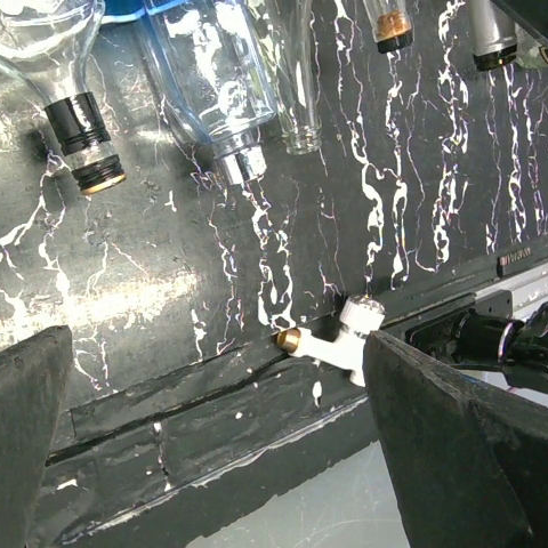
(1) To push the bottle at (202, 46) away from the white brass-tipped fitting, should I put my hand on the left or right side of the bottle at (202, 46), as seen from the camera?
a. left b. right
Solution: b.
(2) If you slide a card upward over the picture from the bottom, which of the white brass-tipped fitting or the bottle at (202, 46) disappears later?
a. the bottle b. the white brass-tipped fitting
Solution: a.
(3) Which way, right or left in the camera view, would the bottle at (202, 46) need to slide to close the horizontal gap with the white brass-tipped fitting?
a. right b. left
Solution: a.
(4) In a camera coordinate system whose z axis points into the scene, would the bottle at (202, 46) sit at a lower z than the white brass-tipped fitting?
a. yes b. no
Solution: a.
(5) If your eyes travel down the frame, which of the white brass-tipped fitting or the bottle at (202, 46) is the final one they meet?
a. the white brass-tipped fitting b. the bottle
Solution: a.
